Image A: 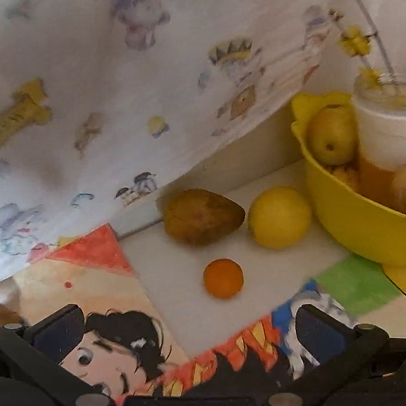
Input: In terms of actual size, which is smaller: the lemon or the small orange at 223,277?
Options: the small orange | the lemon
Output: the small orange
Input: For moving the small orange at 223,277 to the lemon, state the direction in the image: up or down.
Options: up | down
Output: up
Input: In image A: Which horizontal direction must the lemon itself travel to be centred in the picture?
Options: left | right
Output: left
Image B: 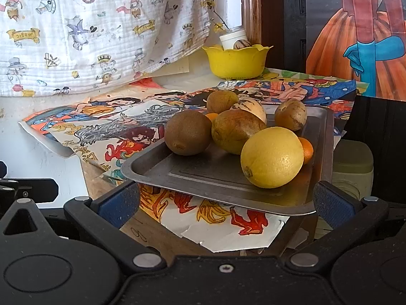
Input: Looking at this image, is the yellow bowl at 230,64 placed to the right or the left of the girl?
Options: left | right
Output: left
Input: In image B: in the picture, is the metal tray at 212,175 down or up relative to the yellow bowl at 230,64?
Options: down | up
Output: down
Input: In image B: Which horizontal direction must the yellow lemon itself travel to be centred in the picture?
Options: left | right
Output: left
